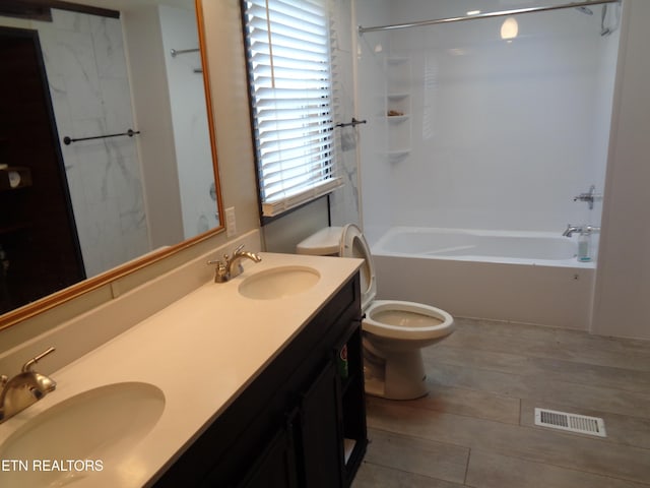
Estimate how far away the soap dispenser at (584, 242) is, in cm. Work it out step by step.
Edge pixels: (584, 227), (583, 262)
Physical size ~ 23.7 cm
Apparent size = sqrt((584 - 583)**2 + (262 - 227)**2) = 35 px
Focal length ~ 490 px
Distance = focal length * physical size / apparent size = 490 * 23.7 / 35 = 331.8 cm
